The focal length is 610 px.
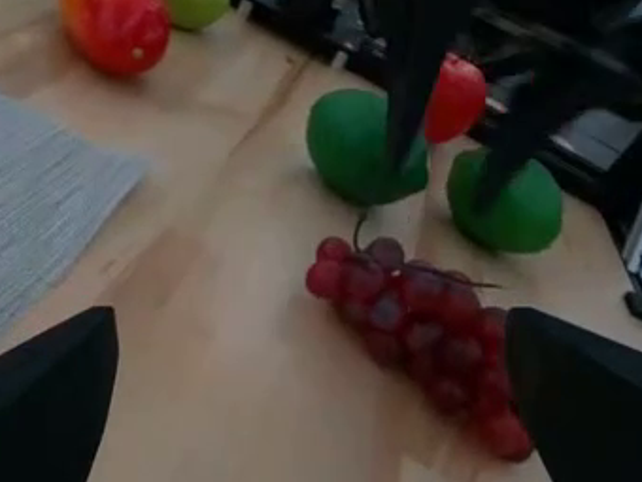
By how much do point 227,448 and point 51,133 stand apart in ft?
0.639

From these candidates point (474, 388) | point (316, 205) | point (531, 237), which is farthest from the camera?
point (531, 237)

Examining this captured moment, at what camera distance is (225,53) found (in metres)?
0.510

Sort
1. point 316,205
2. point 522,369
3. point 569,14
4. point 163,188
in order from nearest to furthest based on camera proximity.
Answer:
1. point 522,369
2. point 569,14
3. point 163,188
4. point 316,205

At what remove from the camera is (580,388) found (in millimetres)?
89

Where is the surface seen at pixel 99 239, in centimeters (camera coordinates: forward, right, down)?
(27.2, -10.2, -0.1)

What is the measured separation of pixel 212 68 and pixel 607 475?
441mm

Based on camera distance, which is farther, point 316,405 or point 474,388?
point 474,388

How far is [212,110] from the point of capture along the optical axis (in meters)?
0.420

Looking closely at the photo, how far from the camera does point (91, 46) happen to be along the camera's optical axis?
1.212 feet

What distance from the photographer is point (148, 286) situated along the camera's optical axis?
0.266 m

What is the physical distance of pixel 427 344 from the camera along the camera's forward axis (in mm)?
295

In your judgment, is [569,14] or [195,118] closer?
[569,14]

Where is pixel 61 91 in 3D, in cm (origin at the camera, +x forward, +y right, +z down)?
(34.9, -15.5, -8.9)

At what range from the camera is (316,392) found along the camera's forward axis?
10.59 inches

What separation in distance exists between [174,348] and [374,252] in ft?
0.387

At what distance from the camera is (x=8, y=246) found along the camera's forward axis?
242 millimetres

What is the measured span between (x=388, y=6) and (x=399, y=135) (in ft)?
0.180

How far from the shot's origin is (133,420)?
21.4 centimetres

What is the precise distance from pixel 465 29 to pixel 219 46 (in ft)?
1.038

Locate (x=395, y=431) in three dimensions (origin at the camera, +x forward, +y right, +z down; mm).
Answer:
(274, 32, 84)

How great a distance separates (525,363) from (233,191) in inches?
10.67
